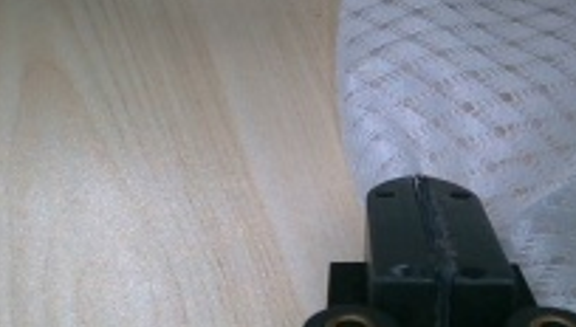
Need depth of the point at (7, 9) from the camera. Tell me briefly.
Close to 0.153 metres.

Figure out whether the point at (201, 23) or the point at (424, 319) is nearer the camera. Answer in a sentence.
The closer one is the point at (424, 319).

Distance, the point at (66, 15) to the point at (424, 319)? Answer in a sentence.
I'd say 0.115 metres.

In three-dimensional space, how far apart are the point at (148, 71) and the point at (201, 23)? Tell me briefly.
0.016 metres

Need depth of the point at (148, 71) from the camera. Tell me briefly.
Approximately 0.138 metres.

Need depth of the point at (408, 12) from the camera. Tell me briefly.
Roughly 0.121 metres from the viewpoint.

